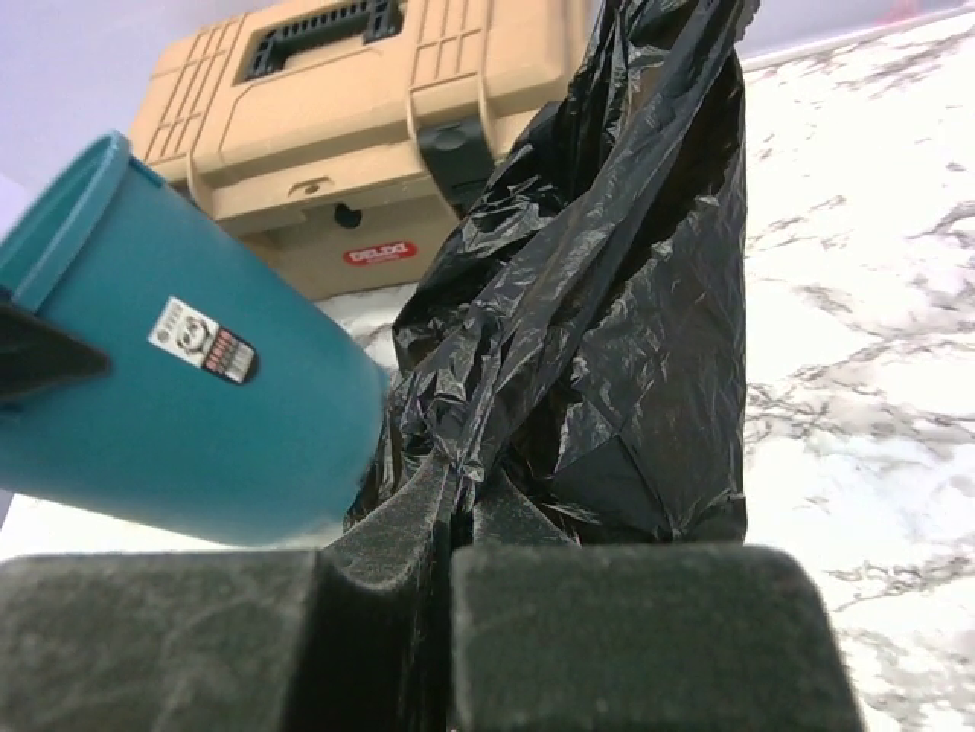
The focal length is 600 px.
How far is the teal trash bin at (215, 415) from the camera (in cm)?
37.7
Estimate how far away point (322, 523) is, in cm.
47.6
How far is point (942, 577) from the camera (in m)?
0.38
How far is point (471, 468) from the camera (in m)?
0.11
